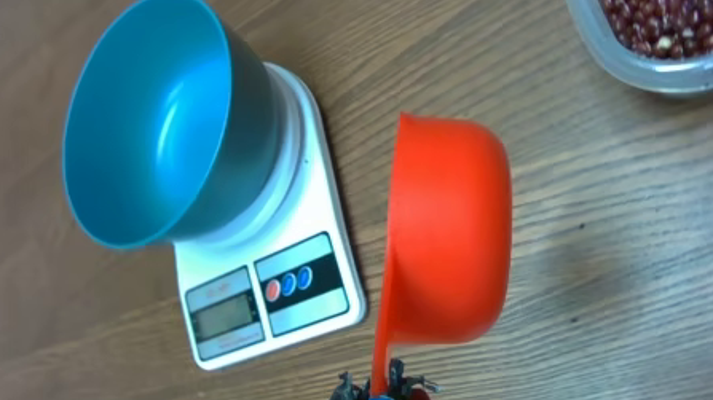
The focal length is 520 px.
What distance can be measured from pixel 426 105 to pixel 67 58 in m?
0.476

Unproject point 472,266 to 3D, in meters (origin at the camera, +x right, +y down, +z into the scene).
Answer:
(0.023, 0.013, 0.101)

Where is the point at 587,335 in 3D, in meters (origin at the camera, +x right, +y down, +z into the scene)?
(0.123, 0.072, 0.263)

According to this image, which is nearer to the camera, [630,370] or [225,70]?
[630,370]

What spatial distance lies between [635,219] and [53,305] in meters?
0.542

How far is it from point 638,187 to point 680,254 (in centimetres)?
4.0

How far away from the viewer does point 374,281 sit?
34.0 cm

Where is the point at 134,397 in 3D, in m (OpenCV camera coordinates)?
(-0.188, 0.169, 0.449)

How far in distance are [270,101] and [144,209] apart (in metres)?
0.133

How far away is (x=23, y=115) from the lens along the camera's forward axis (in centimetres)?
65.4

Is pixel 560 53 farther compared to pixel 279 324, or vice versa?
pixel 279 324

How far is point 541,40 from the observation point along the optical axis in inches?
12.20

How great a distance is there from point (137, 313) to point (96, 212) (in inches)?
5.39

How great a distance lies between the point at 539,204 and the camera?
291 mm

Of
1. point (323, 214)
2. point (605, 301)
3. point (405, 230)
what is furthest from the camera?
point (323, 214)

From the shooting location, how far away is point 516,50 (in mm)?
318

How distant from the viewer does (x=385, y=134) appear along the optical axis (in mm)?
359

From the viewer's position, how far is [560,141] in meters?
0.291

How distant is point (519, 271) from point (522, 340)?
38 millimetres

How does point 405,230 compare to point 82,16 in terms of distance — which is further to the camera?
point 82,16

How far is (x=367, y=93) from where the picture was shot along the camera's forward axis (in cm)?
37.5

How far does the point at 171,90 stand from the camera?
0.406 m

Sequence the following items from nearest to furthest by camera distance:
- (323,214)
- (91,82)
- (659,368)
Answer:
(659,368)
(323,214)
(91,82)
